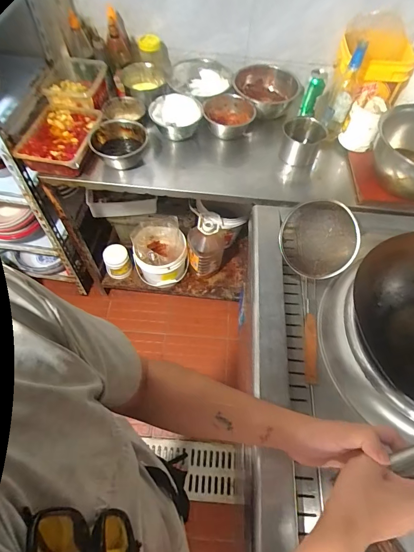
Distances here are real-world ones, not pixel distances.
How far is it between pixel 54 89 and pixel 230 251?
109.8 cm

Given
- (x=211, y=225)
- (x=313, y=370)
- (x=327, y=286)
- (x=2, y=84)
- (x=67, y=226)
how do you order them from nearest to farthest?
(x=313, y=370), (x=327, y=286), (x=2, y=84), (x=67, y=226), (x=211, y=225)

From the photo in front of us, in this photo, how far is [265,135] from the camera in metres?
1.185

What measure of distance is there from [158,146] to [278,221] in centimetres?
49.3

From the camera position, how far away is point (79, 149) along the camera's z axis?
0.978 m

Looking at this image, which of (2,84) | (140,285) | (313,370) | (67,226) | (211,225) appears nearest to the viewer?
(313,370)

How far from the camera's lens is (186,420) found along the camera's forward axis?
1.503ft

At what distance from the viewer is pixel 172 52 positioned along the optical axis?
1361 mm

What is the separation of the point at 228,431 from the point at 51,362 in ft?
0.898

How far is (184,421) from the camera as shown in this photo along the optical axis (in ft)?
1.507

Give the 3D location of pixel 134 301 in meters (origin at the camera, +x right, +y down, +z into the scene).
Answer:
(-0.391, 0.138, 1.765)

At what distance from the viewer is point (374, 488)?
338 mm

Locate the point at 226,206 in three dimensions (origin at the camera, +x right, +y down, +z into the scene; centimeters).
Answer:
(8.4, -30.3, 142.2)

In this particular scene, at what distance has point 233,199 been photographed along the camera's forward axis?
3.284ft

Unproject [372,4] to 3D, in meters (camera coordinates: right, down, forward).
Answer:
(0.510, -0.839, 1.004)

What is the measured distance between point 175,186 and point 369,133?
629mm

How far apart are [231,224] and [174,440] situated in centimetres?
98.4

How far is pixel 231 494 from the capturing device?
129.5 centimetres

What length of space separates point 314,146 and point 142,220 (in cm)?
83.9

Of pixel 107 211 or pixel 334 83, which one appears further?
pixel 107 211

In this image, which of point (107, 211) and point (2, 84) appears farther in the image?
point (107, 211)

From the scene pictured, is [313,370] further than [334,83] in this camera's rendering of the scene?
No

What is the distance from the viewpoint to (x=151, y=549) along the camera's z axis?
0.335 meters
